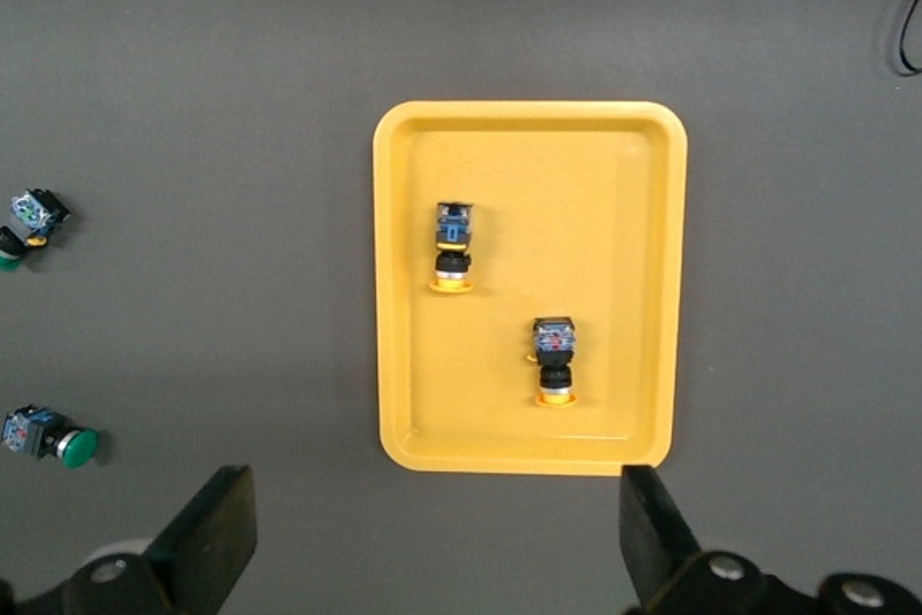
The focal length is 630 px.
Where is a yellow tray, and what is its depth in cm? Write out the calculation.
Location: (570, 184)
Edge pixels: (529, 102), (529, 472)
Size in pixels = 472 − 102 = 370 px
Actual size ≈ 33.2 cm
Depth = focal length × actual size ÷ size in pixels = 630 × 33.2 ÷ 370 = 56.5 cm
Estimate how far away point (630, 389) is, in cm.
58.3
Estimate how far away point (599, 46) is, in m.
0.542
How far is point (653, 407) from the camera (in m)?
0.568
